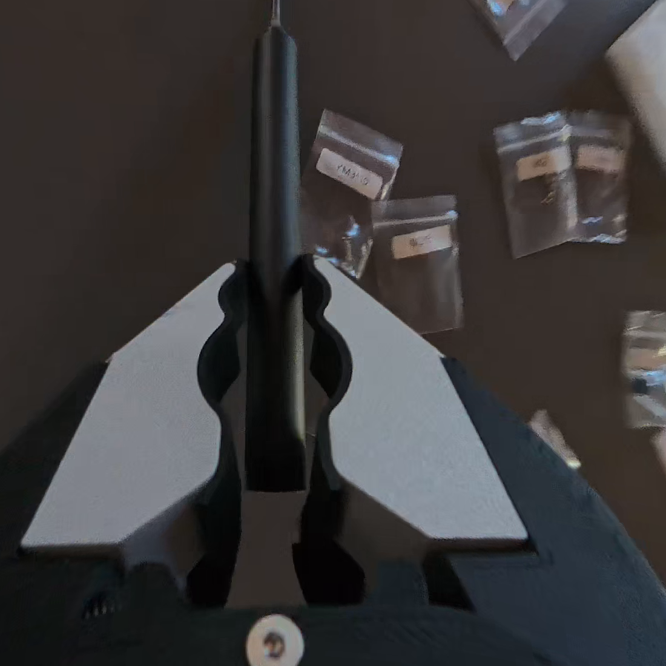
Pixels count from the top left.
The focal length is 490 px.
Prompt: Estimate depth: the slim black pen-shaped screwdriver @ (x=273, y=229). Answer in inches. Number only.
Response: 5.7

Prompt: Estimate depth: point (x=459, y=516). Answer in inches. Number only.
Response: 2.8

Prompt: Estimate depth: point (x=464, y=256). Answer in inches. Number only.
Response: 9.1

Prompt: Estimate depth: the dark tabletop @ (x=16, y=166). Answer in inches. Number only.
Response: 6.1

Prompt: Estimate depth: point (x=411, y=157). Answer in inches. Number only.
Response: 8.5

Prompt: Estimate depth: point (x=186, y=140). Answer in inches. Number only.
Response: 7.0

